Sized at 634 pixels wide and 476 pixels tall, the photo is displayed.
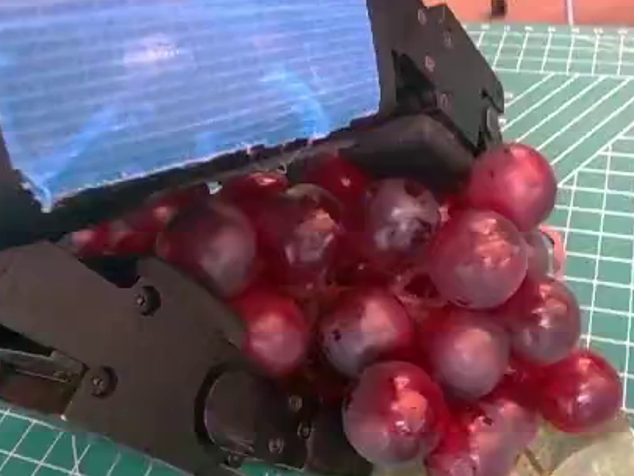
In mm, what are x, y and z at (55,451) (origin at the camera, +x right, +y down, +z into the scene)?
(-66, 54, 158)

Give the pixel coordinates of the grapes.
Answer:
[428,307]

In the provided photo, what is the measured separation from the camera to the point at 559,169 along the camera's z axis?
20.0 centimetres

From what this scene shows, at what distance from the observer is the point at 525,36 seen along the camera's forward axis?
0.885 feet

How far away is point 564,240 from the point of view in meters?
0.18

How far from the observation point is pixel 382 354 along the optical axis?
0.10 meters

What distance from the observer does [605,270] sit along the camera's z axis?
164mm

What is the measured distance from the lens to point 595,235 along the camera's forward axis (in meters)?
0.17

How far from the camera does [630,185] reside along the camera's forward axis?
187 millimetres

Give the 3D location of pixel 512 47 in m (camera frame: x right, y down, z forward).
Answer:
(0.085, -0.082, 0.264)

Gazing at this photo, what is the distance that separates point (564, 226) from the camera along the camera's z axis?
0.589 ft
